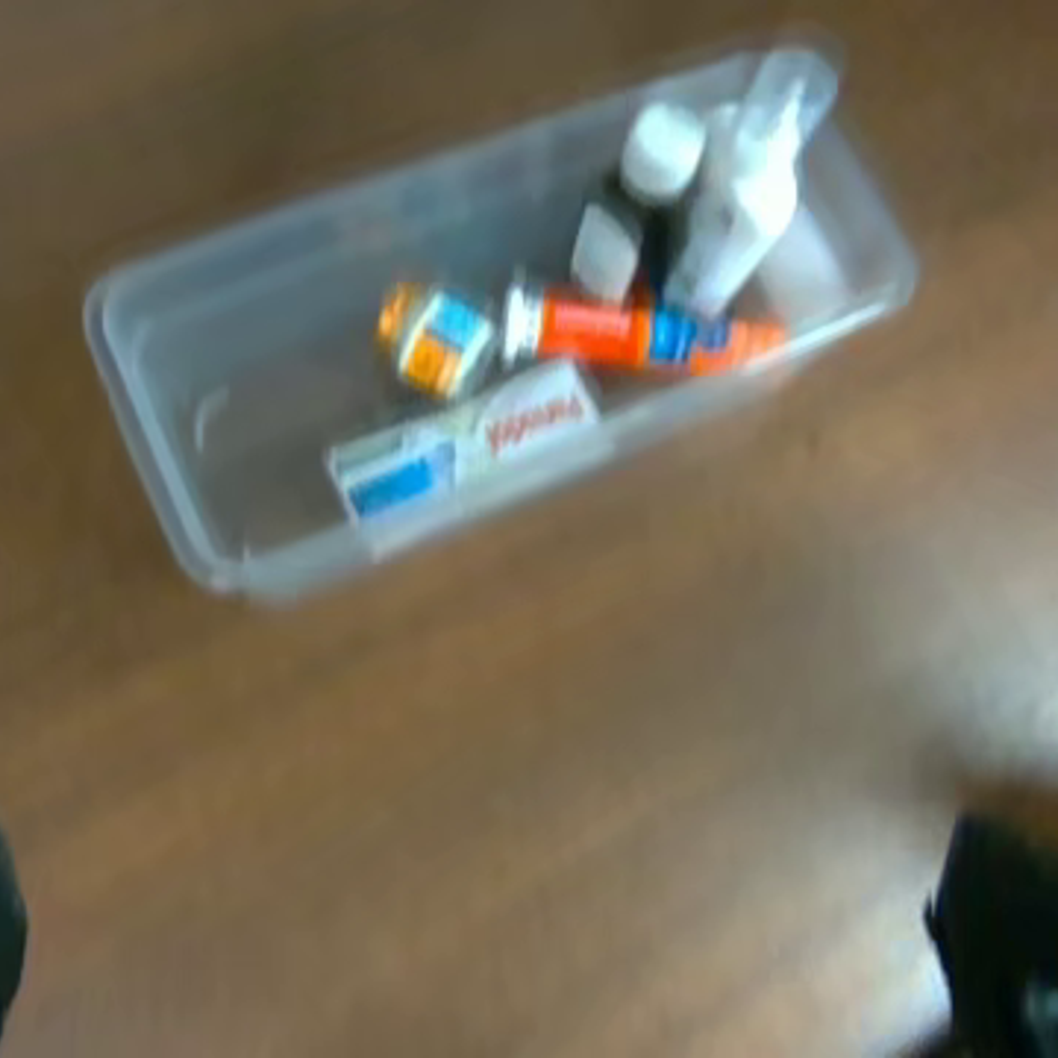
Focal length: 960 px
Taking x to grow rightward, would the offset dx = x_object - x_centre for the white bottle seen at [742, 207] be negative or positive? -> Positive.
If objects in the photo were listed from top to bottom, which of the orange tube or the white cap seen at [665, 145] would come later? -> The orange tube.
